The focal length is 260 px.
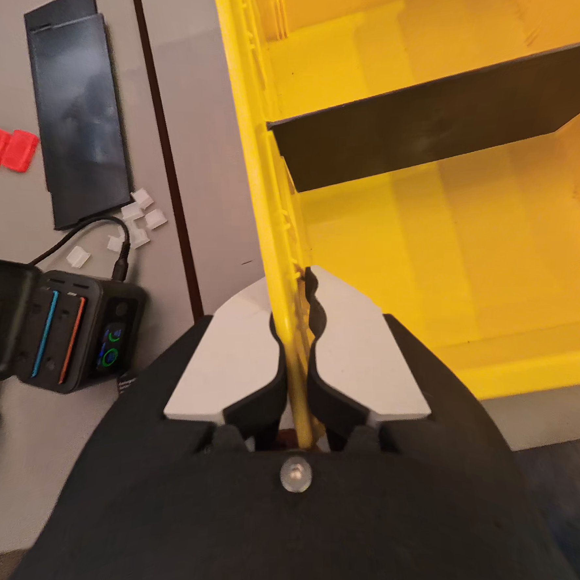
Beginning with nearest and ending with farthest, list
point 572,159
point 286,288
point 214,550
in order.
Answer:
point 214,550, point 286,288, point 572,159

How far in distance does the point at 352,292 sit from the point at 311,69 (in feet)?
0.628

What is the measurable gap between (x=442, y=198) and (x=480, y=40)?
11.5 cm

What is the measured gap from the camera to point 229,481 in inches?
1.90

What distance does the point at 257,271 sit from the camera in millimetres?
202

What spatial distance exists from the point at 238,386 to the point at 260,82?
14.3 centimetres

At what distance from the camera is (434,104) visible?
0.131m

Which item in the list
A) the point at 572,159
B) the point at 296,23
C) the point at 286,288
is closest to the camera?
the point at 286,288

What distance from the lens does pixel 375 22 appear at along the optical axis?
194 millimetres

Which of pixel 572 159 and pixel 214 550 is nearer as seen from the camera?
pixel 214 550

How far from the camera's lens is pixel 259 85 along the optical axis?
0.420 feet

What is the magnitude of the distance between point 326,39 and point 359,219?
141mm

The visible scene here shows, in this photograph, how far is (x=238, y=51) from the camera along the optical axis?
107 mm

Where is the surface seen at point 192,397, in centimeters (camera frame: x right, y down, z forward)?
(-2.4, 2.7, 6.7)

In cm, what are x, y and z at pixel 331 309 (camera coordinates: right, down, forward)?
(1.5, 0.7, 9.6)

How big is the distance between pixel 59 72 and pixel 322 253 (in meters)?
0.300

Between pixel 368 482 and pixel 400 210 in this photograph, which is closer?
pixel 368 482

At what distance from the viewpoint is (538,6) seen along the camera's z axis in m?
0.165

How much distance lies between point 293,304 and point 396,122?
0.113 m

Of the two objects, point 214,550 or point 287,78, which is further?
point 287,78

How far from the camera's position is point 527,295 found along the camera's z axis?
169 mm

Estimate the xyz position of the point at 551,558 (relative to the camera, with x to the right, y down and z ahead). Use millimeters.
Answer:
(42, 43, 41)

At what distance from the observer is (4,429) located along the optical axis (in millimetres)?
229
